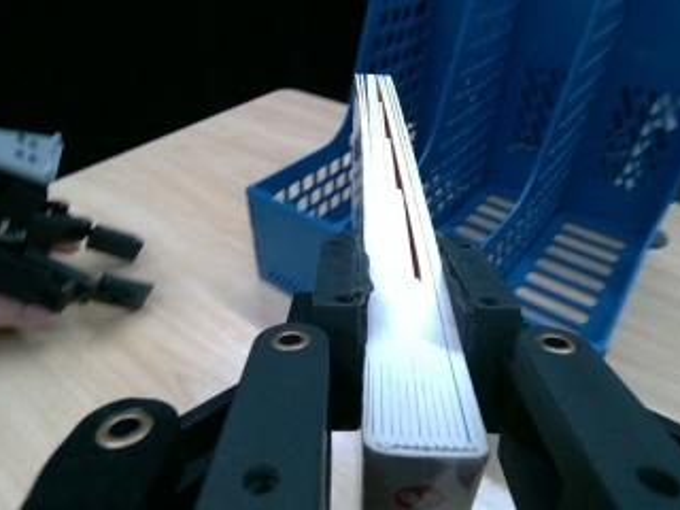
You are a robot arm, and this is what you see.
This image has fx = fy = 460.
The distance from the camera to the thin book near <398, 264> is 4 in.
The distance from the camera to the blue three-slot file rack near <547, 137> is 12 in.
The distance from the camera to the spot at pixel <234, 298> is 15 in.
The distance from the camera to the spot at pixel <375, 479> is 3 in.
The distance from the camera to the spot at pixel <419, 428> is 3 in.
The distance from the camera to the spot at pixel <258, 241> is 14 in.
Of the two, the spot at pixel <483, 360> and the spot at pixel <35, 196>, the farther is the spot at pixel <35, 196>.
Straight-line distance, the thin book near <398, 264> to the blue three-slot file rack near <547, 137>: 10 in.
